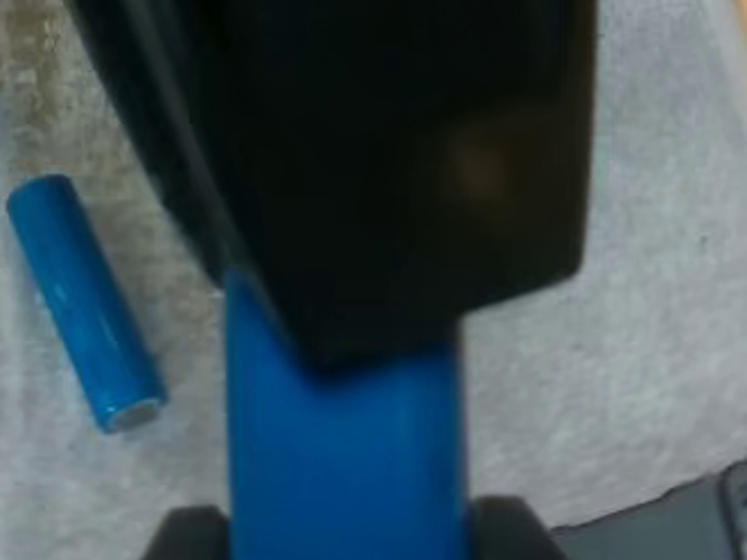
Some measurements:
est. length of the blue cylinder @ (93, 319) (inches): 2.6
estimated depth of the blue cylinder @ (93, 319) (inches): 12.9
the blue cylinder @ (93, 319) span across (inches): 0.7
